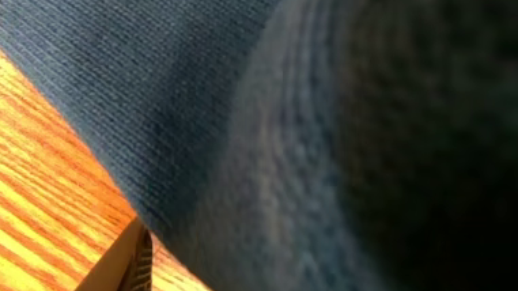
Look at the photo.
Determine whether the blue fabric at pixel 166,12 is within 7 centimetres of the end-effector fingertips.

yes

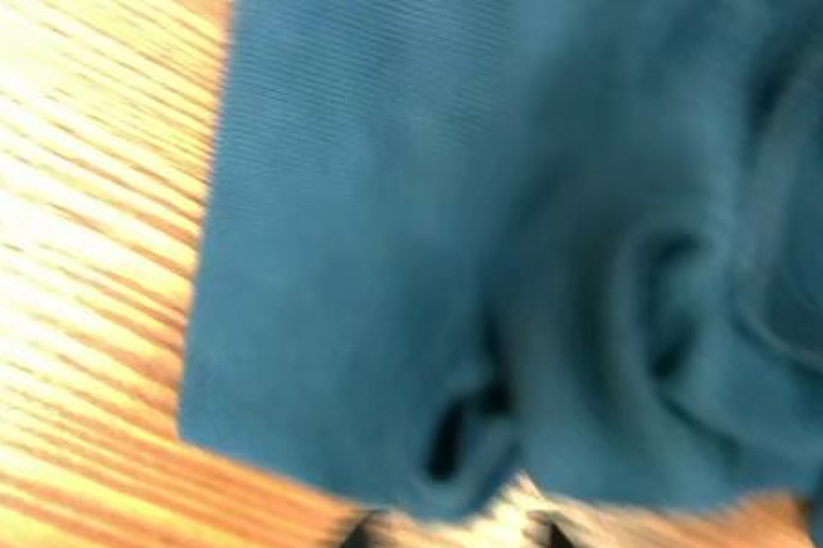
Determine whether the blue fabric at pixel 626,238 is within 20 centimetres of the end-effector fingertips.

yes

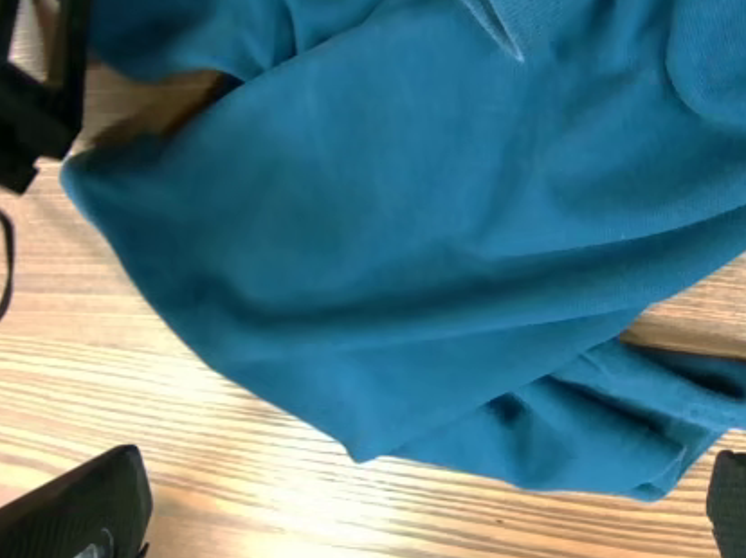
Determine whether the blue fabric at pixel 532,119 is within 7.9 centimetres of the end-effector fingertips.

no

